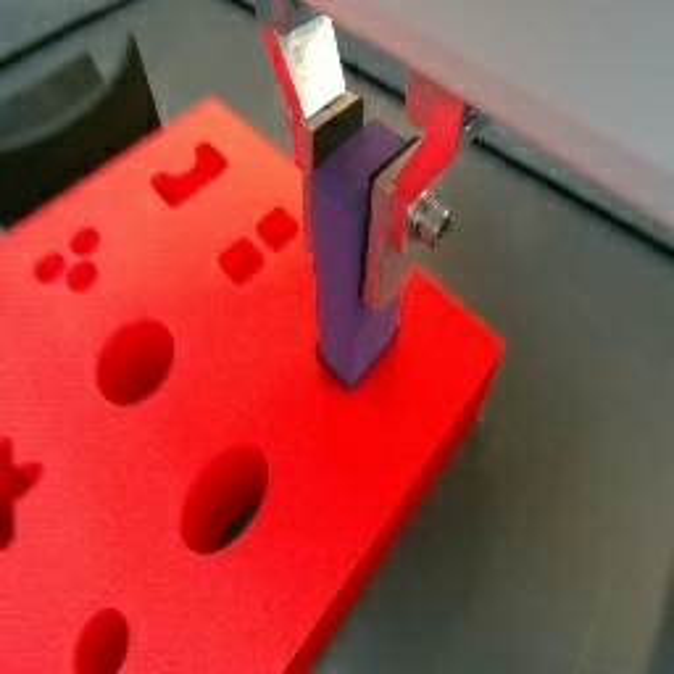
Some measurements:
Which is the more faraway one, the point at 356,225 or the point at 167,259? the point at 167,259
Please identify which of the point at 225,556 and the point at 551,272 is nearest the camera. the point at 225,556
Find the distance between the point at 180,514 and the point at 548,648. around 15.7cm
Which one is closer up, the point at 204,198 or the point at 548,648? the point at 548,648
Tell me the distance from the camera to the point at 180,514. around 15.4cm
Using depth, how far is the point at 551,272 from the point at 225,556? around 23.3cm
